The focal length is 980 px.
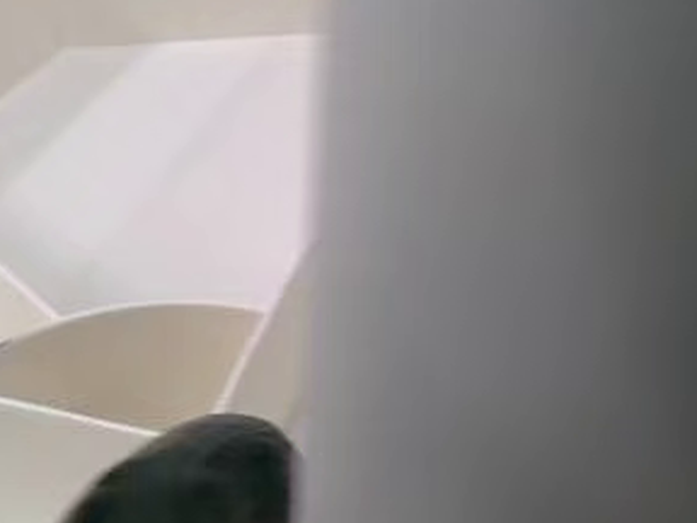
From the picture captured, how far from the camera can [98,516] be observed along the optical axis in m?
0.070

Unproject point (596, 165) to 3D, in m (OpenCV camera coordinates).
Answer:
(0.012, -0.004, 0.046)

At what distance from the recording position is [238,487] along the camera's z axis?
0.253 feet

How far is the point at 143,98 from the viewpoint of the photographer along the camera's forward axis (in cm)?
25.3

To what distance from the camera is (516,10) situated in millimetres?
46

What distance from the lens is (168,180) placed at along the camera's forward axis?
222mm

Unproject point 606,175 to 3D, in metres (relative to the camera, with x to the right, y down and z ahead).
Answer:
(0.012, -0.004, 0.046)

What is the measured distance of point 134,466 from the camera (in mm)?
76

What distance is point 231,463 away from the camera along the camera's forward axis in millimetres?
79

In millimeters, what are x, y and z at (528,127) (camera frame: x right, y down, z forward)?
(9, -6, 47)

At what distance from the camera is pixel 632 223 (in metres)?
0.046

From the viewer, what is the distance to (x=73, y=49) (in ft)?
0.900
